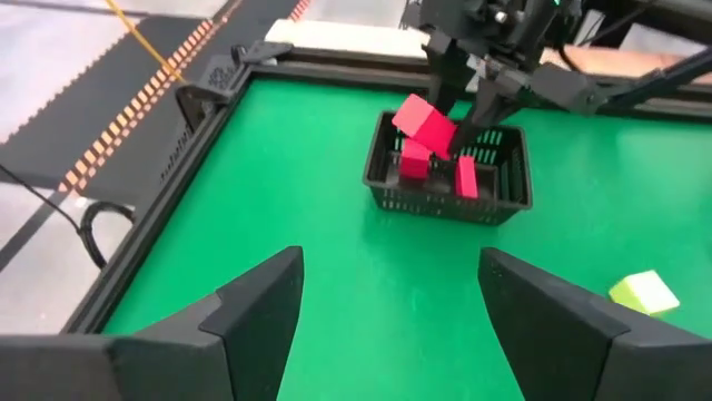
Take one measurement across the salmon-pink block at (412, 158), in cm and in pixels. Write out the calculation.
Physical size ~ 2.8 cm
Edges: (400, 157), (428, 160)
Size in pixels = sqrt((428 - 400)**2 + (160 - 157)**2) = 28 px
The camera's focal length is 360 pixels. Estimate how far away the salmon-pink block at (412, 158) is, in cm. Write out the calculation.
Depth = focal length * physical size / size in pixels = 360 * 2.8 / 28 = 36.0 cm
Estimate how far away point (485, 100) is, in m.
0.287
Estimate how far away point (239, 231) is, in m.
0.366
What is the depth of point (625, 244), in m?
0.351
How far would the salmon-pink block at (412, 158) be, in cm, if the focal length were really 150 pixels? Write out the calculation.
Depth = focal length * physical size / size in pixels = 150 * 2.8 / 28 = 15.0 cm
